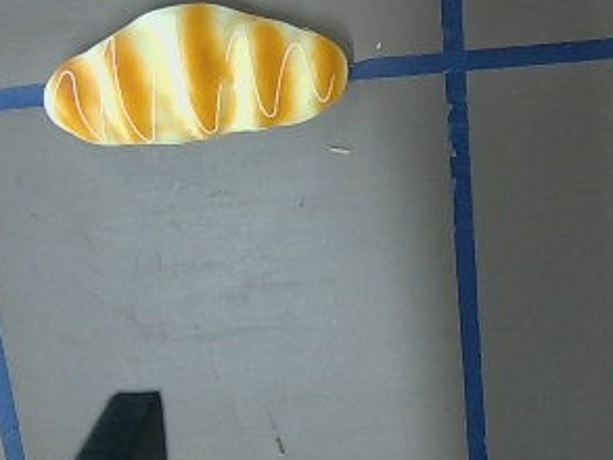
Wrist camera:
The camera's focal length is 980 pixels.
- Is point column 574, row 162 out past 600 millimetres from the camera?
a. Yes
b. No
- b. No
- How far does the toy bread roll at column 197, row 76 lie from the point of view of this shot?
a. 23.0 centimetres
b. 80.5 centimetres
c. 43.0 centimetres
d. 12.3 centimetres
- c. 43.0 centimetres
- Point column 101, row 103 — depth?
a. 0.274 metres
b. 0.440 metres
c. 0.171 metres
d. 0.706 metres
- b. 0.440 metres
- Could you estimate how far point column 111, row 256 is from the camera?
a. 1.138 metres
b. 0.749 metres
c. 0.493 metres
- c. 0.493 metres
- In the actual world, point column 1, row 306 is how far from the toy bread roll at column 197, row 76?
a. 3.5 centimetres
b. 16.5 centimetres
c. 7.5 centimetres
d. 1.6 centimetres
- b. 16.5 centimetres
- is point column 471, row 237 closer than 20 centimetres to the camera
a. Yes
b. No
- b. No
